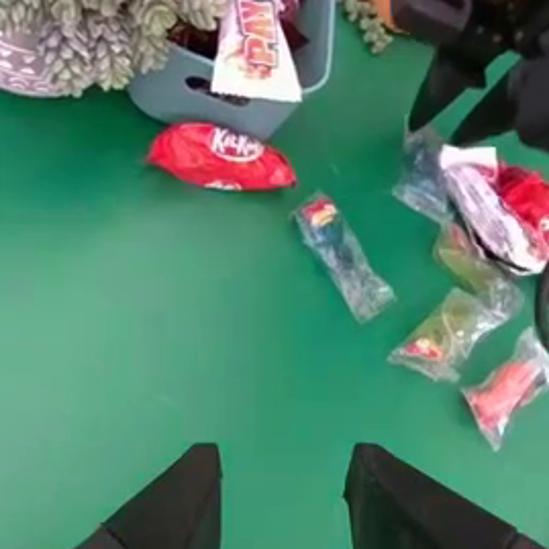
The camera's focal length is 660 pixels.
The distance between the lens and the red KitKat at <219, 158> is 13 in.
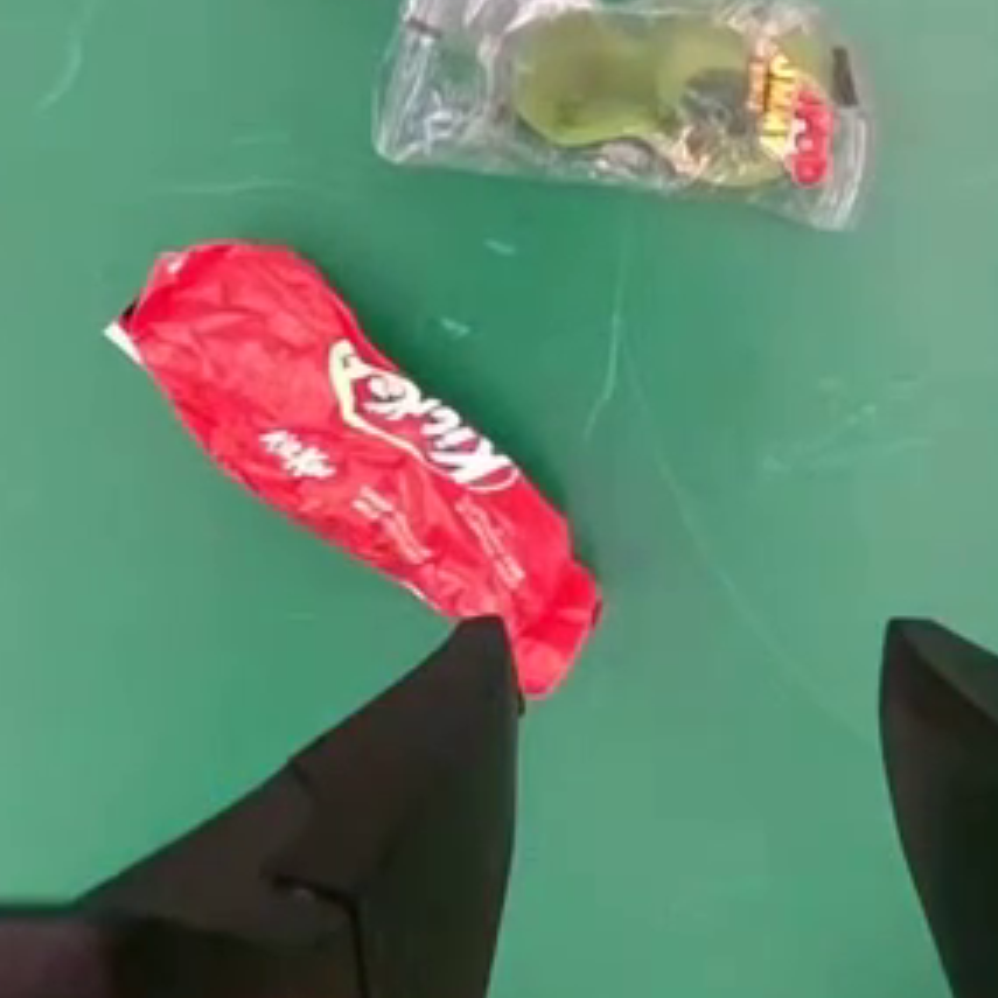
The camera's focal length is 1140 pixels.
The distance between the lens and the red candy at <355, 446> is 7 in.
